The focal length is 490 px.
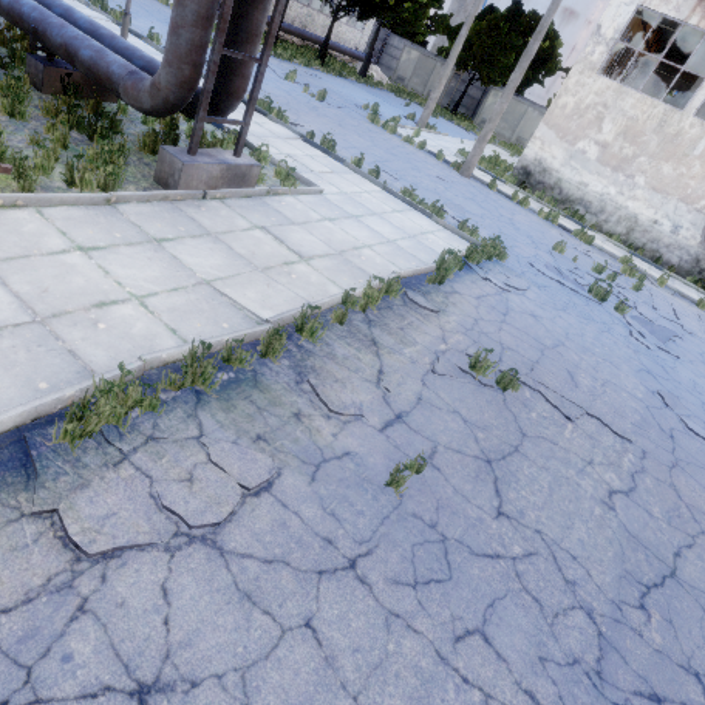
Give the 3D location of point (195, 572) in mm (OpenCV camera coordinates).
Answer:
(-1041, 1448, 3331)

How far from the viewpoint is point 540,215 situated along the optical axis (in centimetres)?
1938

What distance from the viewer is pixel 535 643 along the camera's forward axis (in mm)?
3977

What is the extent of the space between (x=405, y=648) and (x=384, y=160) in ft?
50.4

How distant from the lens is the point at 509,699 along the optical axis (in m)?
3.54

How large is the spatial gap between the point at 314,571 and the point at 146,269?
13.1 ft

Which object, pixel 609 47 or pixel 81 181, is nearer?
pixel 81 181

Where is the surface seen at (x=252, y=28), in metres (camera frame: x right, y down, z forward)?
(-1.57, -5.09, 7.51)

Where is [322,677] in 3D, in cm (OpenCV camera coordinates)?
(-19, 200, 316)

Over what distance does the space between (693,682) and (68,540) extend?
5.03 meters

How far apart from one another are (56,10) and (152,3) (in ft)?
62.0

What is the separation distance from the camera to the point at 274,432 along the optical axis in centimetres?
461

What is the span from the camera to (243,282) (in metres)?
6.42

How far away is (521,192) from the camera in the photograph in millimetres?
22483

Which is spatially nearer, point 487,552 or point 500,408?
point 487,552

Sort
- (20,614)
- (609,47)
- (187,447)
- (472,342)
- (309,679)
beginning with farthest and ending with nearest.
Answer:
(609,47) → (472,342) → (187,447) → (309,679) → (20,614)

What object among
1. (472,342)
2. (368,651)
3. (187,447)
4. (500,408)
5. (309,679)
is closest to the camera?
(309,679)

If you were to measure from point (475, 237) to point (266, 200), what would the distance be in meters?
5.67

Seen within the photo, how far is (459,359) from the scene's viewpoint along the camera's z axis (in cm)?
713

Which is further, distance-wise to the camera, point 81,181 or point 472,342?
point 472,342

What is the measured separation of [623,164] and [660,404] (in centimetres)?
1593

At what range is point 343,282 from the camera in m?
7.69

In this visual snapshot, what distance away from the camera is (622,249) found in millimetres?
21000
